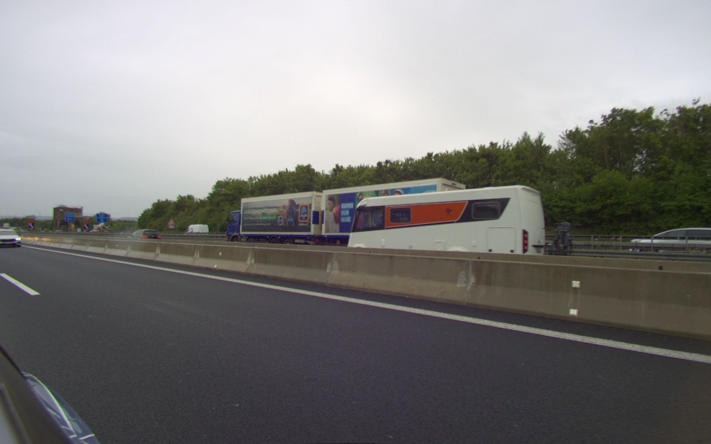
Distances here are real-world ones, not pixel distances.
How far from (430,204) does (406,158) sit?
46404mm

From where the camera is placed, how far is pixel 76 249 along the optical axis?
79.0ft

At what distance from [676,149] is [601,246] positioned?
4009 centimetres

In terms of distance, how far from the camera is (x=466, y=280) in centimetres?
669

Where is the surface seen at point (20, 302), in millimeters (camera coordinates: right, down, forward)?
(-6684, 1619, 7493)

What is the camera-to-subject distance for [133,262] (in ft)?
52.6

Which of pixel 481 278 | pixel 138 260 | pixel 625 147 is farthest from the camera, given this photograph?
pixel 625 147

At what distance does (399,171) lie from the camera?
58.7 m

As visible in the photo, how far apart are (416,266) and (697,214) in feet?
122

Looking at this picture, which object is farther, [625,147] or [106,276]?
[625,147]

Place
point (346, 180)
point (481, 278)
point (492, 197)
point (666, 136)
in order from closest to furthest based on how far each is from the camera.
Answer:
point (481, 278), point (492, 197), point (666, 136), point (346, 180)

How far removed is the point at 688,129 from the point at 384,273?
4400 centimetres

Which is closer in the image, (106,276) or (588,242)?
(588,242)

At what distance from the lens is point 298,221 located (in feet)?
75.5

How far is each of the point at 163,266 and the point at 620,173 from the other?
4063 centimetres

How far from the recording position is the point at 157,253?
1600 cm

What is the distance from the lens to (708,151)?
111 ft

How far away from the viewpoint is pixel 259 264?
434 inches

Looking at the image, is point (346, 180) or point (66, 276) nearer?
point (66, 276)

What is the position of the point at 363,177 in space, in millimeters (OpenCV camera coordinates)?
(2321, -7022, 61753)

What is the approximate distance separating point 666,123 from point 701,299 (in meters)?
43.5

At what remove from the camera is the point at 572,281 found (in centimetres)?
574

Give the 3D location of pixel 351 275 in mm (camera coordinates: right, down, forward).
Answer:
(28, 1232, 8600)
